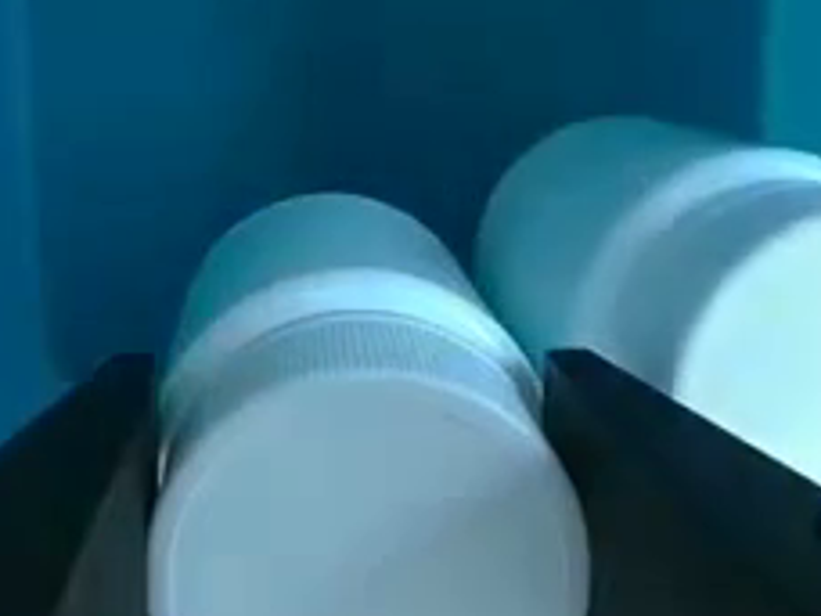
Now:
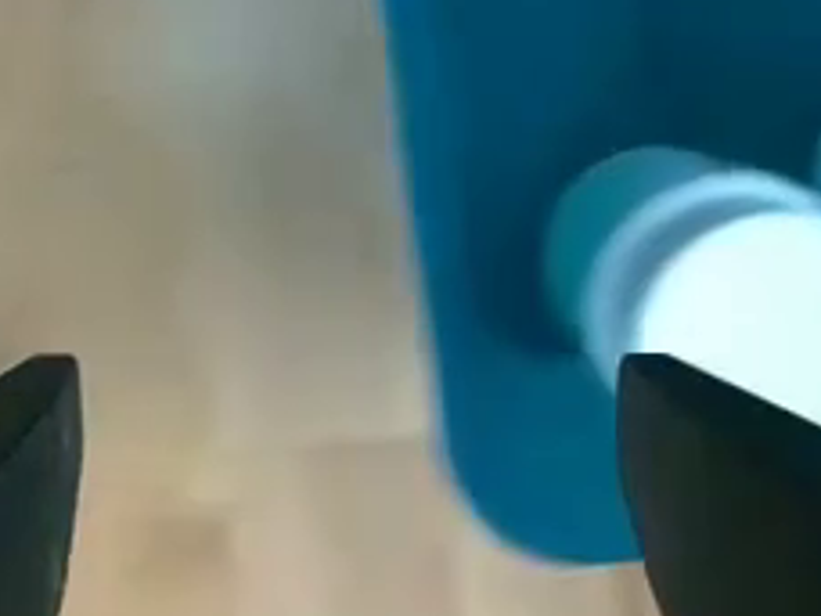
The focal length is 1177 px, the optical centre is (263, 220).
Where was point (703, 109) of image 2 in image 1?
[368, 147]
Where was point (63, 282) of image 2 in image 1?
out of view
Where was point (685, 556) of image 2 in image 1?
on the gripper
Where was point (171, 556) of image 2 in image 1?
out of view
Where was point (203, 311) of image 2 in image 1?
out of view
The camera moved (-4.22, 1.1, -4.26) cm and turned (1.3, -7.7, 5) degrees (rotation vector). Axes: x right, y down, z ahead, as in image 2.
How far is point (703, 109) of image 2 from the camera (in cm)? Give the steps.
Match in image 1: (368, 147)
Lens distortion: small
Without the rotation = (368, 147) rotated by (-1.3, 7.7, -5) degrees = (524, 156)
Disparity in x = 524 - 703 = -179 px
Pixels from centre = 524 - 263 = 261 px
Depth = (focal length · move right - pixels from centre · move ahead) / disparity = (1177 · (-4.22) - 261 · (-4.26)) / (-179) = (-4966.94 - (-1111.86)) / (-179) = -3855.08 / (-179) = 21.5 cm
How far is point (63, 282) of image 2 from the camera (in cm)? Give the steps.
Match in image 1: out of view, so can't triangulate
Depth by eye ≈ 22.7 cm
